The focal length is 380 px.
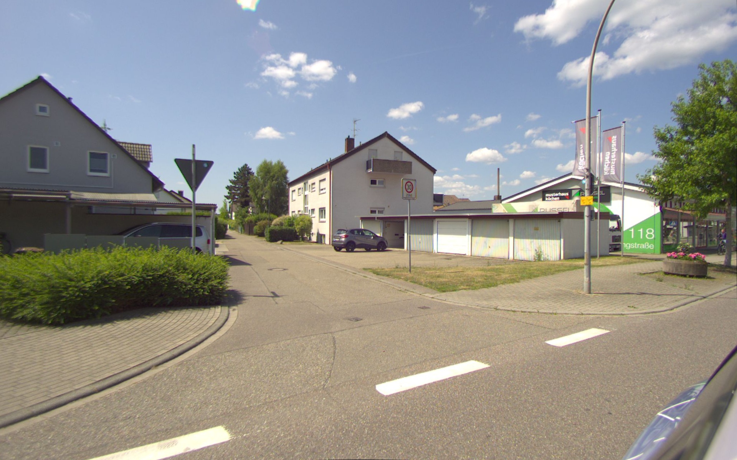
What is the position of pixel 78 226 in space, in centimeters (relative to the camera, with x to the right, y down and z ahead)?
(-1327, 4, 1775)

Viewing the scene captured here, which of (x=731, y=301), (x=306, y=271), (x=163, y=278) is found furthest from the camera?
(x=306, y=271)

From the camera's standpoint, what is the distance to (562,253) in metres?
18.6

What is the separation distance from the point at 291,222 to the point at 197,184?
1306 inches

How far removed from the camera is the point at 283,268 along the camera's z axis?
14489 mm

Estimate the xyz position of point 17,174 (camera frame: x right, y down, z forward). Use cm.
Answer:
(-1862, -265, 2053)

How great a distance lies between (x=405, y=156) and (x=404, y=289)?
2949 cm

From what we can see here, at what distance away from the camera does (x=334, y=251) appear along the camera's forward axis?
24728 millimetres

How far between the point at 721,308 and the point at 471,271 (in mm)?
5972

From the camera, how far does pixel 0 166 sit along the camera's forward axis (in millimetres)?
20159

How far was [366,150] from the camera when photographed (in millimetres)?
36480

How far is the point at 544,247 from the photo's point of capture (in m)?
19.2

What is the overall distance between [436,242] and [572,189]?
15.1 m

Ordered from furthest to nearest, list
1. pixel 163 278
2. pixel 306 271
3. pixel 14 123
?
pixel 14 123, pixel 306 271, pixel 163 278

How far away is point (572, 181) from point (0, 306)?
116 ft

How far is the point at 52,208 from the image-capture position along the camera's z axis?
17.2 meters

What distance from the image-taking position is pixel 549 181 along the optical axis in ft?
109

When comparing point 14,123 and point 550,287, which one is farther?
point 14,123

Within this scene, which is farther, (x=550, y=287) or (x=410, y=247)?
(x=410, y=247)

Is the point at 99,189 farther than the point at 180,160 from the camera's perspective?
Yes

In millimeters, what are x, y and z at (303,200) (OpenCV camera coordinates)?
(-7321, -2946, 46218)

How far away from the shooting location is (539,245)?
19339 millimetres

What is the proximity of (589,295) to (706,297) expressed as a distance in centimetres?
311
